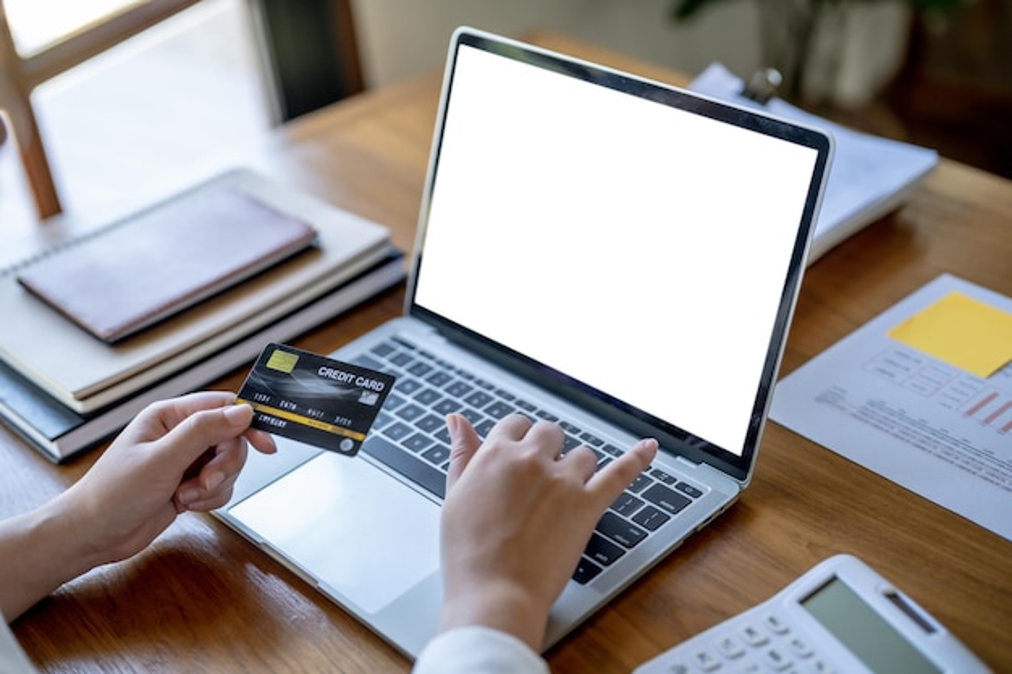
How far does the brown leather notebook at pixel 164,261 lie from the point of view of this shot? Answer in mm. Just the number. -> 1153
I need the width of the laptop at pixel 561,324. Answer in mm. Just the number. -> 251
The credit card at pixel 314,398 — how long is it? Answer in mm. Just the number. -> 80
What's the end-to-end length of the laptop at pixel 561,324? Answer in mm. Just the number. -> 377
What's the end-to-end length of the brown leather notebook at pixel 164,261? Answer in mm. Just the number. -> 193
